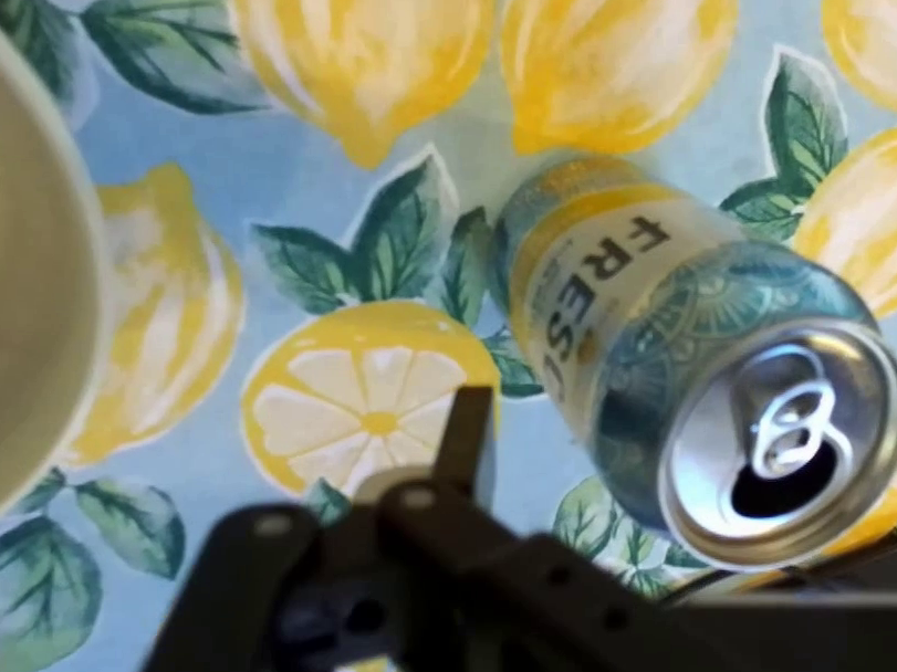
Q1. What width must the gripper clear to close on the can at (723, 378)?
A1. 58 mm

